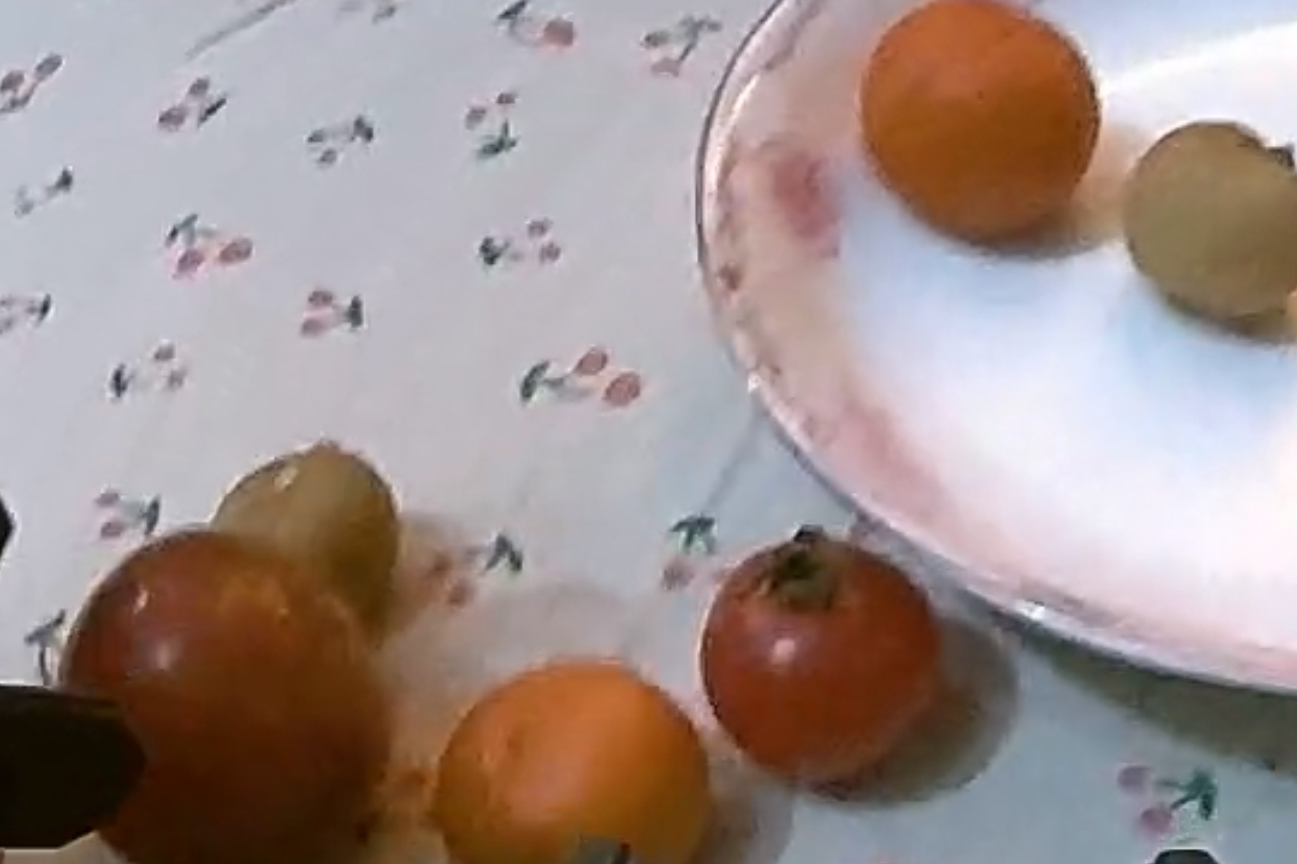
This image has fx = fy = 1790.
**Question:** If something were placed exactly halfway between the orange fruit @ (x=978, y=102) and the brown kiwi-like fruit @ (x=1218, y=210), would it appear to the right of the orange fruit @ (x=978, y=102)?
**Answer:** yes

**Question:** Is a small leftward camera yaw a good way to centre the white floral plate @ (x=1177, y=492)?
**Answer:** no

**Question:** After the wrist spins the camera half a turn around its viewing axis, where would the orange fruit @ (x=978, y=102) be relative to the brown kiwi-like fruit @ (x=1218, y=210): left or right?
**Answer:** right

**Question:** Is a small rightward camera yaw a good way to centre the white floral plate @ (x=1177, y=492)?
**Answer:** yes

